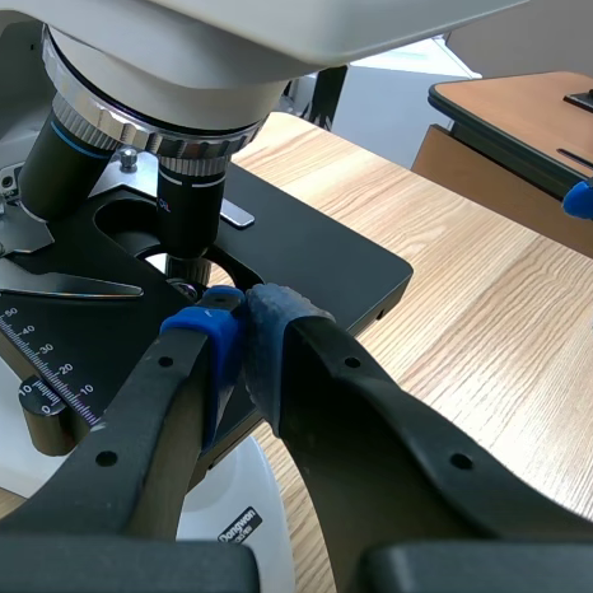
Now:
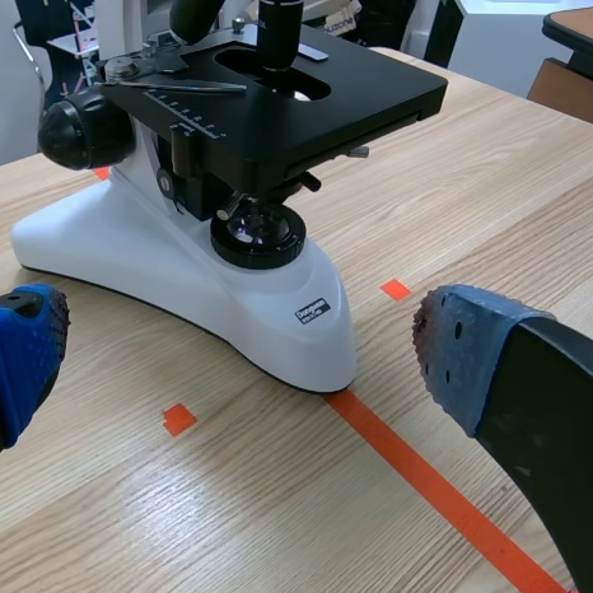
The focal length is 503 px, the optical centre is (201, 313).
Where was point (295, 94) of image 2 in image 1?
[211, 270]
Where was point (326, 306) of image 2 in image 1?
[256, 518]
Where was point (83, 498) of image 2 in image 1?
out of view
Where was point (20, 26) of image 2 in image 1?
out of view
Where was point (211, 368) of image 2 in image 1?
hidden
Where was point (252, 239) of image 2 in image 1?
hidden
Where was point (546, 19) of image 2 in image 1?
[431, 90]
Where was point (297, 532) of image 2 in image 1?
out of view
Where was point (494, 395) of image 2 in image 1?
on the gripper
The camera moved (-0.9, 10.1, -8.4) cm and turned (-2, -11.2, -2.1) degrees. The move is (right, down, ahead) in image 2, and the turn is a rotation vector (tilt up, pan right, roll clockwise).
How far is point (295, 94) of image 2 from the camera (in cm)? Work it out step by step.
Match in image 1: (211, 270)
Lens distortion: small
With the camera's turn undone = (211, 270) rotated by (2, 11.2, 2.1) degrees = (313, 253)
Shift in y = 253 - 94 = 159 px
Pixels from centre = 253 - 313 = -60 px
Depth = (focal length × move down - pixels from centre × move ahead) / shift = (503 × 10.1 - (-60) × (-8.4)) / 159 = (5080.3 - 504) / 159 = 4576.3 / 159 = 28.8 cm
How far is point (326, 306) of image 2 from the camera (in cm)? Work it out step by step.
Match in image 1: (256, 518)
Lens distortion: small
With the camera's turn undone = (256, 518) rotated by (2, 11.2, 2.1) degrees = (350, 509)
Shift in y = 509 - 306 = 203 px
Pixels from centre = 509 - 313 = 196 px
Depth = (focal length × move down - pixels from centre × move ahead) / shift = (503 × 10.1 - 196 × (-8.4)) / 203 = (5080.3 - (-1646.4)) / 203 = 6726.7 / 203 = 33.1 cm
